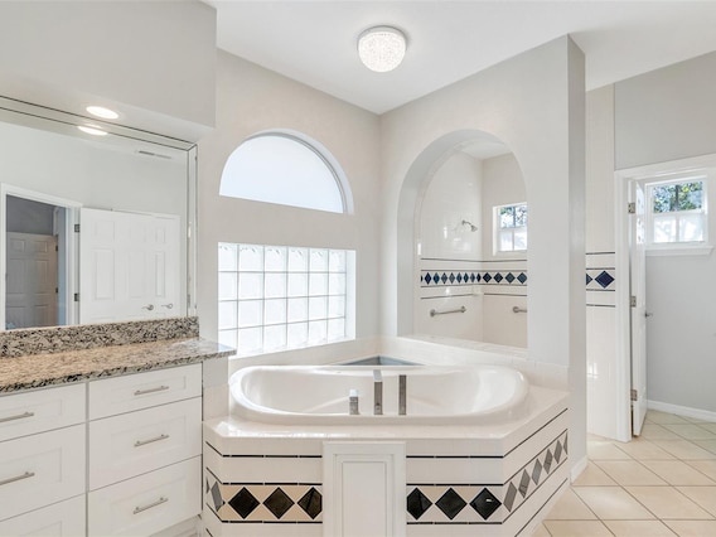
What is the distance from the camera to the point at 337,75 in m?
2.65

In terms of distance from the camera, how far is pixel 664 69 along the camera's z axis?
98.3 inches

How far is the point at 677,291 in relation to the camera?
3.22 m

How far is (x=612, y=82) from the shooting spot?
2697mm

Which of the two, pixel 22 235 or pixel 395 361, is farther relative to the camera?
pixel 395 361

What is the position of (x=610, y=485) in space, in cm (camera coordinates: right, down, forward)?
(148, 127, 215)

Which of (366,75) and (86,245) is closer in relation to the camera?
(86,245)

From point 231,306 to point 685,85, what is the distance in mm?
3359

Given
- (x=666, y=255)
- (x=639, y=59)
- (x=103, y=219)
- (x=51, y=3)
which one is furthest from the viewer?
(x=666, y=255)

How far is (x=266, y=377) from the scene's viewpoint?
2306 millimetres

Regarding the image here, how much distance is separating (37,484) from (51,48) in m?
1.65

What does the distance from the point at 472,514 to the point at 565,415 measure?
881mm

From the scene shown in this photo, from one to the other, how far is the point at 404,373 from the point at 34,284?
6.12ft

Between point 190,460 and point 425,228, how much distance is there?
103 inches

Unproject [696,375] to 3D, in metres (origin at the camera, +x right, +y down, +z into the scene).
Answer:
(2.89, 0.91, 3.11)

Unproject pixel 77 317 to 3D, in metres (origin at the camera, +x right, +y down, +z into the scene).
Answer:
(-1.31, 0.23, 1.82)

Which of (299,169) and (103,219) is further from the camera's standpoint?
(299,169)

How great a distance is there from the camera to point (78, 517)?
146 cm

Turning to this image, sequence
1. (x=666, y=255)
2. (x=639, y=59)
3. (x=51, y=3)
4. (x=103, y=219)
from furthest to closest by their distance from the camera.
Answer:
(x=666, y=255)
(x=639, y=59)
(x=103, y=219)
(x=51, y=3)

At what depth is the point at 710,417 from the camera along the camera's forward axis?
119 inches

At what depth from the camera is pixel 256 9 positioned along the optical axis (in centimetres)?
201

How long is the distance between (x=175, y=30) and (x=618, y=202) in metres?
2.96

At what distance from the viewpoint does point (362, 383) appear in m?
2.45
